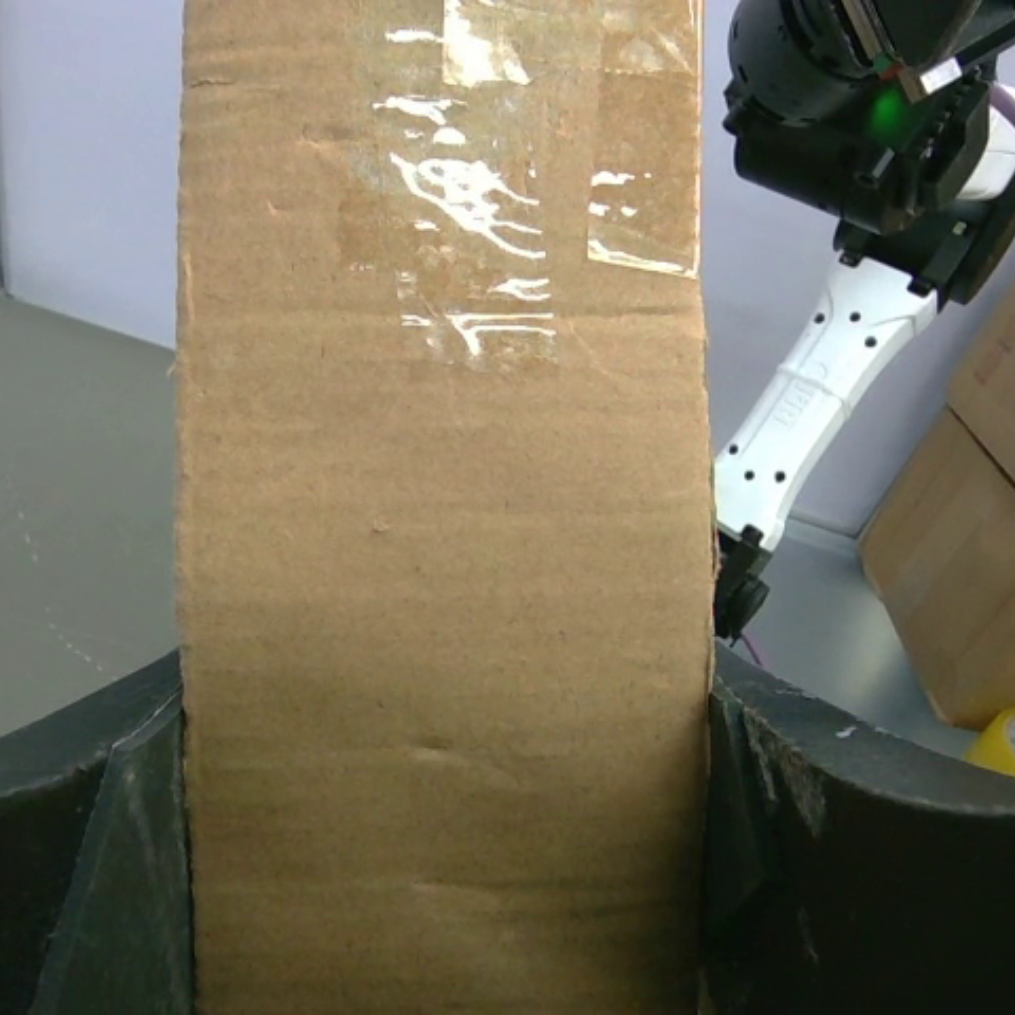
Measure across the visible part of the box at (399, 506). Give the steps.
True size ≈ 6.2 cm
Endpoints: (181, 508), (712, 504)
Apparent size = √((712 - 181)² + (508 - 504)²) = 531 px
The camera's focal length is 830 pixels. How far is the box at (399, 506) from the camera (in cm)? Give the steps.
Depth = focal length × true size / apparent size = 830 × 6.2 / 531 = 9.7 cm
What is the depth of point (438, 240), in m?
0.094
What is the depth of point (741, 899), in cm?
8.8
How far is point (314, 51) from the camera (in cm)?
9.3
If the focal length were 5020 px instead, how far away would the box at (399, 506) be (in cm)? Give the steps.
Depth = focal length × true size / apparent size = 5020 × 6.2 / 531 = 58.6 cm
